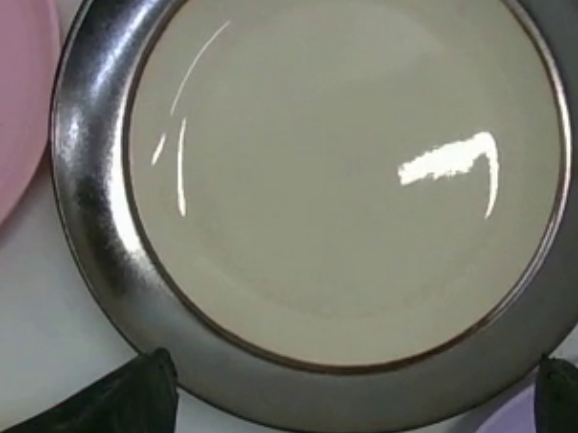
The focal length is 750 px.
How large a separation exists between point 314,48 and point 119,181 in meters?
0.096

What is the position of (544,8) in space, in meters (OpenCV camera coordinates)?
(0.104, -0.085, 0.302)

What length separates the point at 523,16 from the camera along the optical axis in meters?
0.307

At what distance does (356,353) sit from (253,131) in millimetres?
102

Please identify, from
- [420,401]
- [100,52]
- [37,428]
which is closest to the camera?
[37,428]

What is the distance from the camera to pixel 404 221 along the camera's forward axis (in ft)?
1.023

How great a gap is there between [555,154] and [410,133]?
0.062 meters

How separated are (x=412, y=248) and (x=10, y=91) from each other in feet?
0.576

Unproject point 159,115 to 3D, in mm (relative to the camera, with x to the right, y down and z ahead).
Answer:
(-52, -41, 325)

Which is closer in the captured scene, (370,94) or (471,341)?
(471,341)

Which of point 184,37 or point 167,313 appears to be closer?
point 167,313

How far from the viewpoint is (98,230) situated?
30.3 cm

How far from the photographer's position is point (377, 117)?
1.035 feet

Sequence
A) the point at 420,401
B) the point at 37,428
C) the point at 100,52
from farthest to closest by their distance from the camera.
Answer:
the point at 100,52 → the point at 420,401 → the point at 37,428

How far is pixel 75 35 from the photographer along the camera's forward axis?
0.997ft

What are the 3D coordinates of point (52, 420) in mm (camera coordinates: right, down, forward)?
(-33, 29, 110)

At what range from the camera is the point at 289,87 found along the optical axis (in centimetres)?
32.0

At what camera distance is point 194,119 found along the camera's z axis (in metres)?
0.323

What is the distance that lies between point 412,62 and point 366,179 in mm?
52

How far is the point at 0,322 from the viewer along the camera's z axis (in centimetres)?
32.7

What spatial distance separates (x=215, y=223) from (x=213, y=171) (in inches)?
0.84

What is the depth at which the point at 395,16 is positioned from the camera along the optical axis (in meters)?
0.317

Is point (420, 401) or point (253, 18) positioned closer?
point (420, 401)
